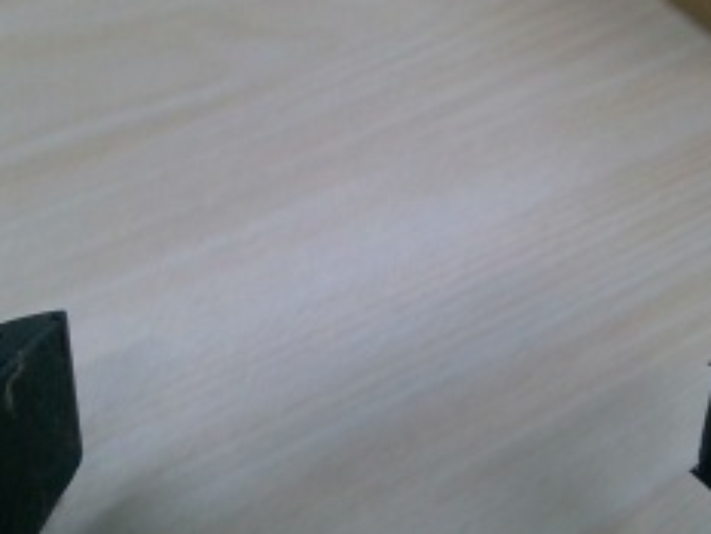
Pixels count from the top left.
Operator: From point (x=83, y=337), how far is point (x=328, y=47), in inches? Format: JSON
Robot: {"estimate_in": 3.8}
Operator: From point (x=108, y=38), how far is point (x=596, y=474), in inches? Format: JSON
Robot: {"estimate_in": 5.8}
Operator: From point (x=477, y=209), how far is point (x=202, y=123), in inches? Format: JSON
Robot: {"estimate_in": 2.5}
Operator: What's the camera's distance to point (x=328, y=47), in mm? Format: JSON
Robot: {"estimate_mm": 170}
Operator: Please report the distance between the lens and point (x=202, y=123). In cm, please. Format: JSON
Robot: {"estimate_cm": 15.1}
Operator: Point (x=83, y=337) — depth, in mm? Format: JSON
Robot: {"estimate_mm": 117}
